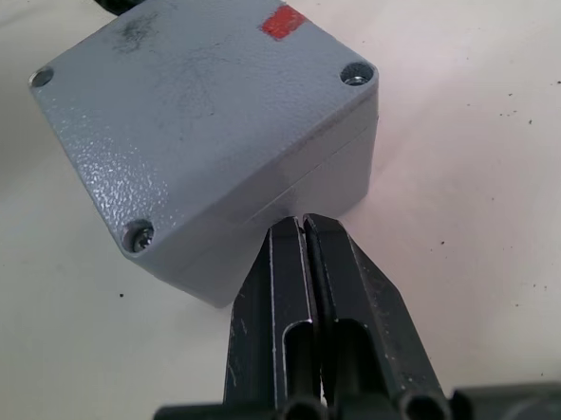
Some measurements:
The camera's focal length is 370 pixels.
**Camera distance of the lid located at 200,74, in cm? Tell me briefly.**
The lid located at 200,74 lies at roughly 9.0 centimetres from the camera.

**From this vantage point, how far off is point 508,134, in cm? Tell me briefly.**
From the viewpoint of this photo, point 508,134 is 12.8 centimetres away.

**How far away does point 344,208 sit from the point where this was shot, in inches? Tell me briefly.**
The camera is separated from point 344,208 by 4.9 inches.

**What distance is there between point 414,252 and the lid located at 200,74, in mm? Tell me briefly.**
The real-world distance between point 414,252 and the lid located at 200,74 is approximately 83 millimetres.

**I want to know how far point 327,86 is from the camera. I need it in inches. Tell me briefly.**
From where the picture was taken, point 327,86 is about 3.2 inches away.

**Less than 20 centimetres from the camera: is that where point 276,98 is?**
Yep

